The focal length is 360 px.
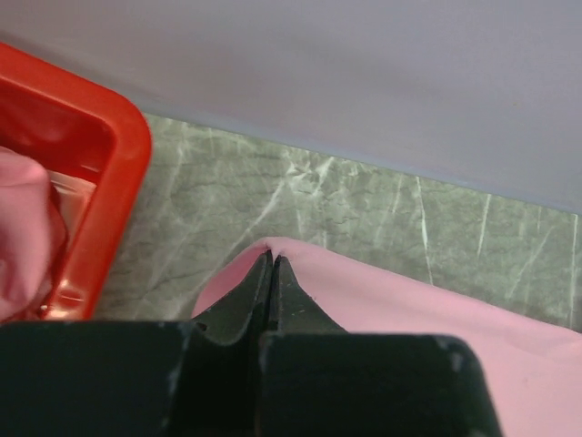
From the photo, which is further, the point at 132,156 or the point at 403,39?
the point at 403,39

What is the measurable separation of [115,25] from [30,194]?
0.272 ft

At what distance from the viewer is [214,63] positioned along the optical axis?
0.18 m

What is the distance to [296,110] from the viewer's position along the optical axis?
0.716 feet

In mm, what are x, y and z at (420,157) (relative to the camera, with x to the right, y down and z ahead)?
(103, -50, 280)

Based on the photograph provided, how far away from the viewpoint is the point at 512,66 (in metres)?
0.17

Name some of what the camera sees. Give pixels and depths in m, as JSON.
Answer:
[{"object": "red bin", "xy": [127, 151], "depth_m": 0.130}]

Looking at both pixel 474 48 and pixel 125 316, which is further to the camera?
pixel 125 316

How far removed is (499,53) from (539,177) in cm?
20.0

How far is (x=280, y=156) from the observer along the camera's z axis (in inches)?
9.77

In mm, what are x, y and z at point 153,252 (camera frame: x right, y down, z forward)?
(-78, 18, 203)

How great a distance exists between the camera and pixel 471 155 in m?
0.27

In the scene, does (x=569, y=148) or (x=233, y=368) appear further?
(x=569, y=148)

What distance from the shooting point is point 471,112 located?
20.9 cm

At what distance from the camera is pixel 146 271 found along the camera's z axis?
0.20 metres

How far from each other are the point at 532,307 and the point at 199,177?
0.33 meters

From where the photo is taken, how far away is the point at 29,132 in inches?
5.92

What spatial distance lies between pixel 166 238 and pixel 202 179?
4.2 centimetres
